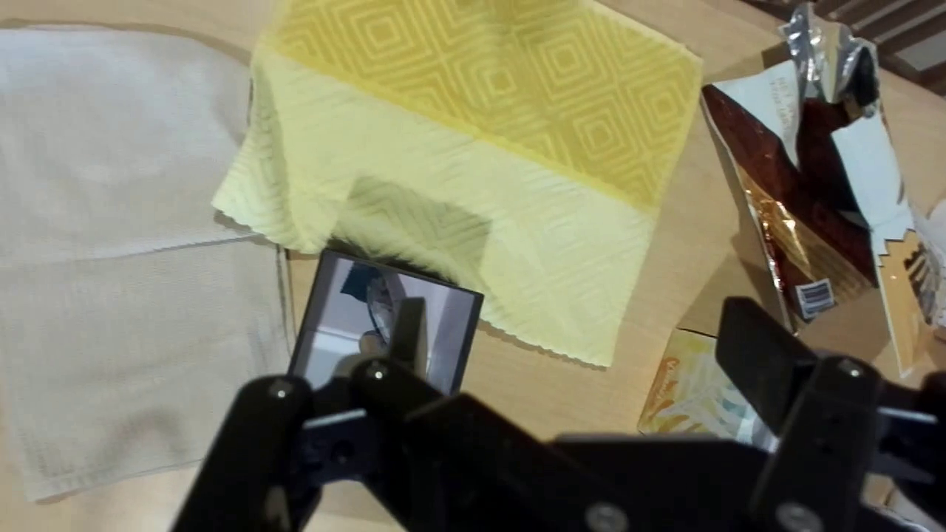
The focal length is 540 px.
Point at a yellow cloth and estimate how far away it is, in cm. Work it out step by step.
Pixel: (471, 123)
Endpoints: (253, 71), (658, 206)
Span in the image = sqrt((658 - 253)**2 + (206 - 71)**2) = 427 px
Physical span ~ 38.9 cm
Distance = focal length * physical span / span in the image = 540 * 38.9 / 427 = 49.2 cm
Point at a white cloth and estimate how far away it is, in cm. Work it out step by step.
Pixel: (145, 324)
Endpoints: (145, 33), (145, 472)
Span in the image = 472 - 33 = 439 px
Physical span ~ 35.2 cm
Distance = focal length * physical span / span in the image = 540 * 35.2 / 439 = 43.3 cm
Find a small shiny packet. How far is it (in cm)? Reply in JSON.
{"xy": [796, 115], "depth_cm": 54.7}
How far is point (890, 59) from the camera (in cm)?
59.8
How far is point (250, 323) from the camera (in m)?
0.460
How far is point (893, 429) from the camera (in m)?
0.112
